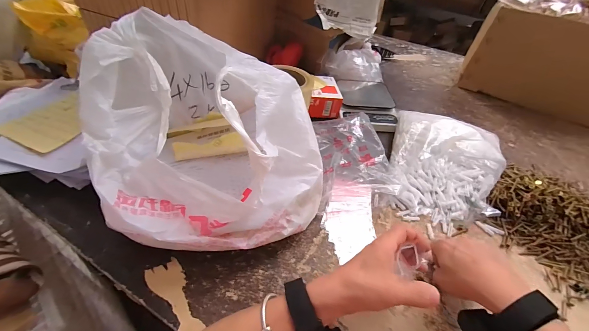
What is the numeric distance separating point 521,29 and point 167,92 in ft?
2.77

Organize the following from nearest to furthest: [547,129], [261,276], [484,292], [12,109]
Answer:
[484,292] < [261,276] < [12,109] < [547,129]

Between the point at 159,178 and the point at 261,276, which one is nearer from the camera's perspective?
the point at 159,178

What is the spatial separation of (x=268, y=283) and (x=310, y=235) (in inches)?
3.82

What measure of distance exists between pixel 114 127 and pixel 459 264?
0.44 m

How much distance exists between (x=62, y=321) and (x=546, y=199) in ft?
2.65

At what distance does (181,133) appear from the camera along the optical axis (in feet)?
1.55

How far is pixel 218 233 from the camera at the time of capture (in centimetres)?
33.6

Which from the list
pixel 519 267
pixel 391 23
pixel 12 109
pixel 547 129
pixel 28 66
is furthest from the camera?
pixel 391 23

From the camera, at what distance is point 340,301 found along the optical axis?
255mm

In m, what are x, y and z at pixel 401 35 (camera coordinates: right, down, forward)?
(0.929, -1.130, 2.266)

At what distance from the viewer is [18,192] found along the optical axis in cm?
40.8

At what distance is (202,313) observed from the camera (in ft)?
1.04

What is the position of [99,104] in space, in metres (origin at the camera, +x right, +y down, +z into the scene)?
(-0.216, -0.068, 0.289)

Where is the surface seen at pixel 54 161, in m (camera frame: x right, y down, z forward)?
(-0.392, -0.006, 0.427)

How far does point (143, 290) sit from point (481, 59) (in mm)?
958

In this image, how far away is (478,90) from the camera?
789 millimetres

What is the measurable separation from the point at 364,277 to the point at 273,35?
718 mm

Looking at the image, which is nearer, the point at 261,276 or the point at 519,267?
the point at 261,276

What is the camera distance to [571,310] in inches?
13.84

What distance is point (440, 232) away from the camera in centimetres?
43.1

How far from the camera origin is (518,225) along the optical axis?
438 millimetres
